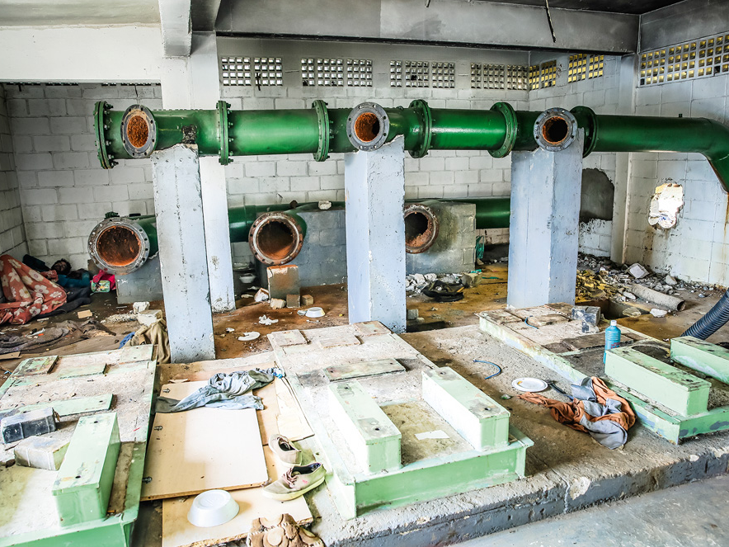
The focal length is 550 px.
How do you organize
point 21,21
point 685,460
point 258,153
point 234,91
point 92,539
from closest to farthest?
point 92,539, point 685,460, point 258,153, point 21,21, point 234,91

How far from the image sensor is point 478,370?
12.4 ft

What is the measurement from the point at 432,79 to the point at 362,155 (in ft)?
15.0

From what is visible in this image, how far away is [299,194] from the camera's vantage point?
820 cm

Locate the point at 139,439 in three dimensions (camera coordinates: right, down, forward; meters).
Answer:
(-1.15, 0.85, 2.82)

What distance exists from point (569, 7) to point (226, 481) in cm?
701

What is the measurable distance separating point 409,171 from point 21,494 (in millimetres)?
7392

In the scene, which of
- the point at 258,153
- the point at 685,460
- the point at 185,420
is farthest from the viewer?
the point at 258,153

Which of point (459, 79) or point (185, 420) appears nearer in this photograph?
point (185, 420)

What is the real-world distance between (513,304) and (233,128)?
10.5ft

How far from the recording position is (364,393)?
2.79 m

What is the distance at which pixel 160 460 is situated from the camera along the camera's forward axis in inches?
109

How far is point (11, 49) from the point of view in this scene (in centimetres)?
551

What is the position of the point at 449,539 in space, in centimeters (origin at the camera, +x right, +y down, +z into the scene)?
(37, 118, 241)

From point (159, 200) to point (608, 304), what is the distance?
5.21m

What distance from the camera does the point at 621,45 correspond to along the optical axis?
7.32 meters

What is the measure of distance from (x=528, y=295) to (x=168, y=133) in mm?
3546

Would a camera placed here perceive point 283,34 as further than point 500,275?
No

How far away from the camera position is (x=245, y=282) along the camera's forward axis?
24.8 feet

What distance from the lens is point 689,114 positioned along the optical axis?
6759 millimetres

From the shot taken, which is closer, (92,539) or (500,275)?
(92,539)

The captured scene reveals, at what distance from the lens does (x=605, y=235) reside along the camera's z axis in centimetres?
834

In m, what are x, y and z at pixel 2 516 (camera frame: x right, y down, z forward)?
(-1.44, 0.96, 2.20)
